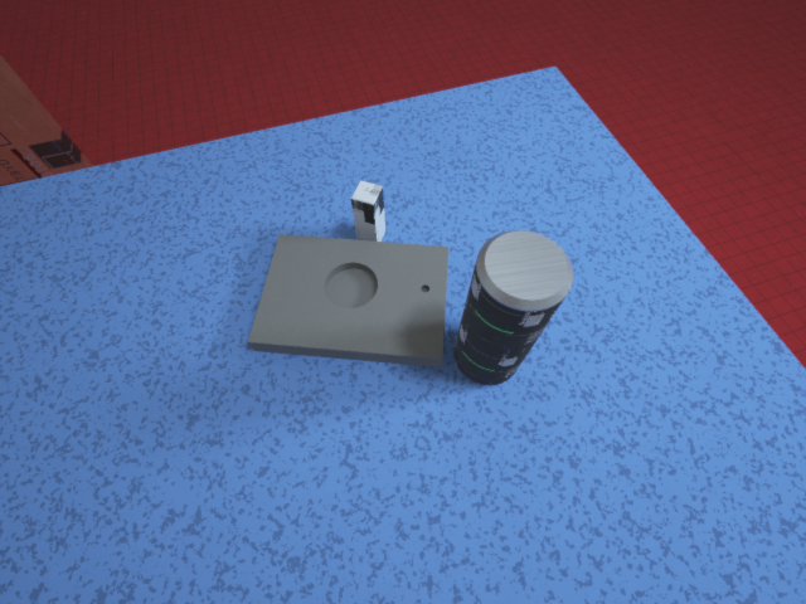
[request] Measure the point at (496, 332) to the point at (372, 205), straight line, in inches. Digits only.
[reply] 6.3
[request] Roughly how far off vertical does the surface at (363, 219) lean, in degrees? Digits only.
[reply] 0
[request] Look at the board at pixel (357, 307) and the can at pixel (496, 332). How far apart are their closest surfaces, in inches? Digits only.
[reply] 0.4
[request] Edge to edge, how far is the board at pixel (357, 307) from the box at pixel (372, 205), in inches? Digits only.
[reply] 0.2
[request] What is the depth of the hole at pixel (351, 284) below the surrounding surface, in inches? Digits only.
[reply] 0.4
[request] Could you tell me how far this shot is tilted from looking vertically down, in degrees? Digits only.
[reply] 29
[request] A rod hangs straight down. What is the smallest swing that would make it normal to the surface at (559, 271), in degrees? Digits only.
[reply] 0
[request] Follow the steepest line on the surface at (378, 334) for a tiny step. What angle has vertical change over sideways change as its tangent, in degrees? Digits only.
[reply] 0
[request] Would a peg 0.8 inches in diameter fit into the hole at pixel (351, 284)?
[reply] Yes
